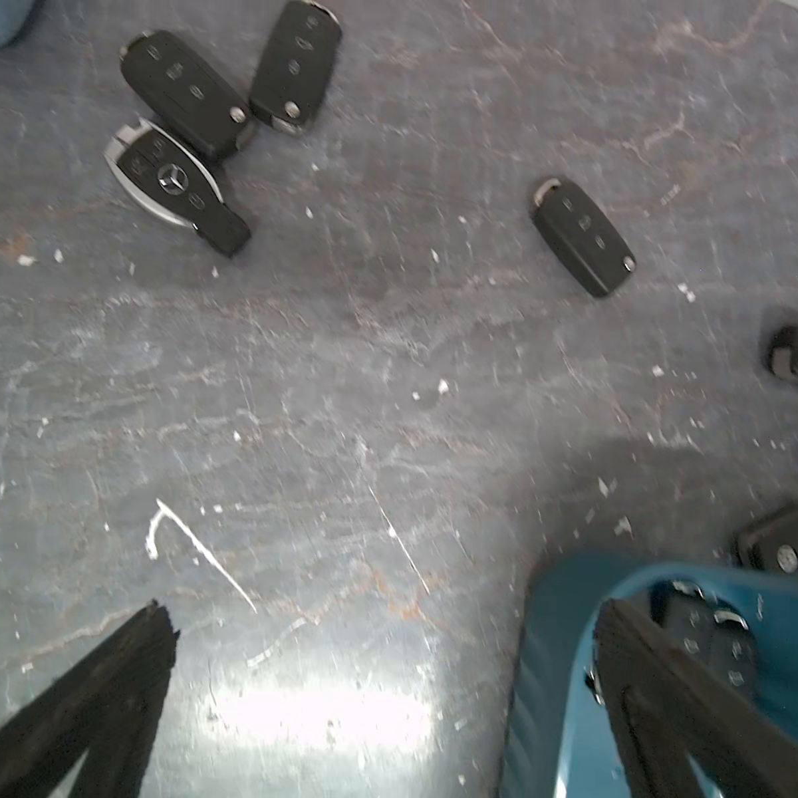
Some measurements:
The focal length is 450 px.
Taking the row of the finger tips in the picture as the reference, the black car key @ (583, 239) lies above it.
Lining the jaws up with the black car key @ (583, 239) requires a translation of 11.2 centimetres to the right and 4.1 centimetres up.
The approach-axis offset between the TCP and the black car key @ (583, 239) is 19.7 centimetres.
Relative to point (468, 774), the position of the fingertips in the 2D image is higher.
